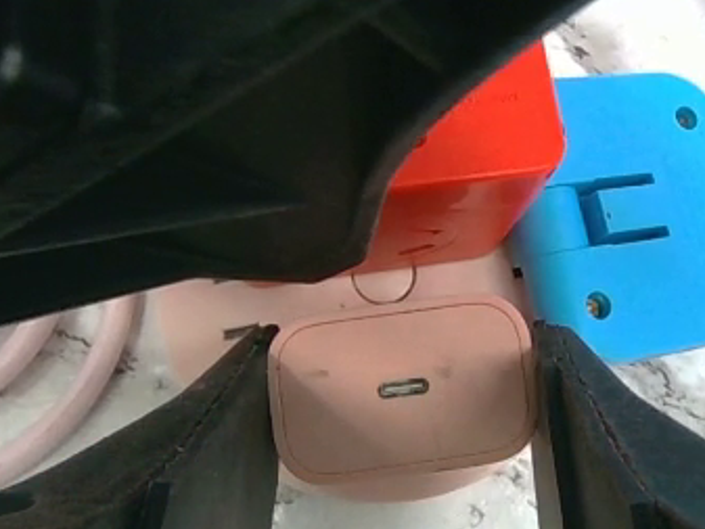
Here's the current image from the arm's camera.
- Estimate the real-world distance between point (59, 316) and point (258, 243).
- Approx. 110 millimeters.
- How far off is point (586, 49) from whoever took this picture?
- Approx. 232 millimeters.
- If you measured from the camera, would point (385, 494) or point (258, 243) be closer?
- Point (258, 243).
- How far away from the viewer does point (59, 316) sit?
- Approx. 209 millimeters.
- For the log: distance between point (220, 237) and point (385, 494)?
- Approx. 110 millimeters.
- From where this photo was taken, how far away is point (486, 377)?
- Approx. 129 millimeters.
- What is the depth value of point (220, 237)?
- Approx. 112 millimeters.
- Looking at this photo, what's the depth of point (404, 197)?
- Approx. 132 millimeters.
